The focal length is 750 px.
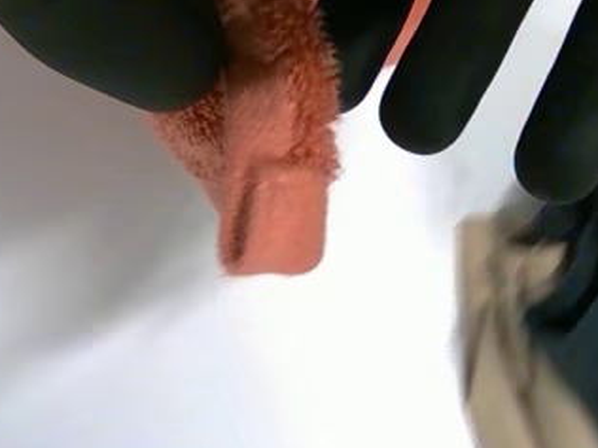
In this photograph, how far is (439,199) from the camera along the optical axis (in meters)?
0.33

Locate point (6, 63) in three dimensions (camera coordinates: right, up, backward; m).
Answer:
(-0.077, 0.042, -0.196)

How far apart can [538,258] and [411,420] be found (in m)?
0.08

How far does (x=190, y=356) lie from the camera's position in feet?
0.76

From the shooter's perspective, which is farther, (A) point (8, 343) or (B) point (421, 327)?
(B) point (421, 327)

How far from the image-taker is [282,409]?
0.835ft

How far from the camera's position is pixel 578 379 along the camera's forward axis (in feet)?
0.94

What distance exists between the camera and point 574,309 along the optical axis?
287 mm

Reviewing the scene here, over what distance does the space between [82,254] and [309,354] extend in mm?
91

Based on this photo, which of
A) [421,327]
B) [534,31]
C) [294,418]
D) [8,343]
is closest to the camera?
[8,343]

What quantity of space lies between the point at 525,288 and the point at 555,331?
0.072 feet

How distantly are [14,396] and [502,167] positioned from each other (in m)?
0.26

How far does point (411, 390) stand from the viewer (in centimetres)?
29.6

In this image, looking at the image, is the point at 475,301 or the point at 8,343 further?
the point at 475,301

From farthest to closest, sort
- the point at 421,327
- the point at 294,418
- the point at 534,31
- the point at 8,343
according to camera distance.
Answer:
the point at 534,31, the point at 421,327, the point at 294,418, the point at 8,343

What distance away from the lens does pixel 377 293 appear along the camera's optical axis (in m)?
0.29

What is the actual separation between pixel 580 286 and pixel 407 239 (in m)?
0.07

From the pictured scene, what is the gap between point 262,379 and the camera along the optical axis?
249 millimetres

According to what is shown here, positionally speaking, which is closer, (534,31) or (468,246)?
(468,246)

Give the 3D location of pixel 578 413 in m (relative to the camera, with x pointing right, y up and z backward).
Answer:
(0.109, -0.074, -0.291)

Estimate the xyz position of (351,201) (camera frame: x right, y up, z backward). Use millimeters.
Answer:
(20, 9, -287)

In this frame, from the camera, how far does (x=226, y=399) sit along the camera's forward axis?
0.24m

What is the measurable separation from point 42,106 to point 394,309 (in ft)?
0.51
